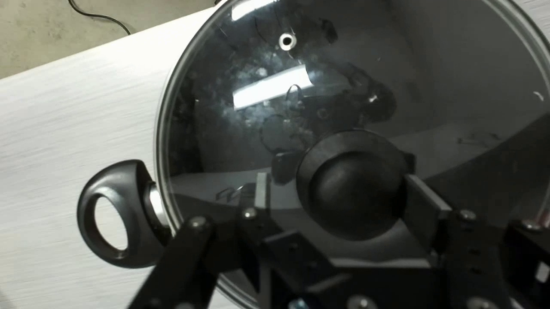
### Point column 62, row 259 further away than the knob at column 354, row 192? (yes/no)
Yes.

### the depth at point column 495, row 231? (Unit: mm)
About 121 millimeters.

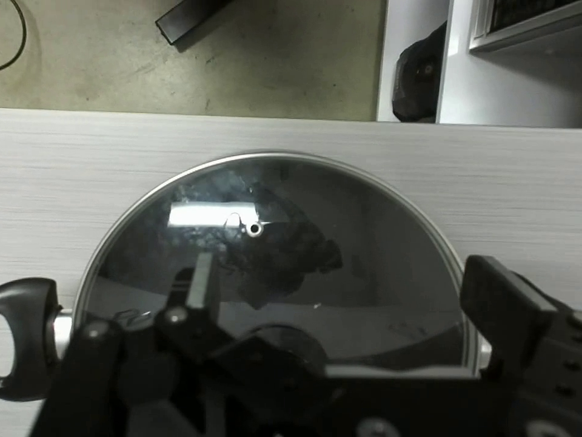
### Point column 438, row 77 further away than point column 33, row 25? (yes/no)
No.

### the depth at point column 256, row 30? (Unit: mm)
About 1207 millimeters.

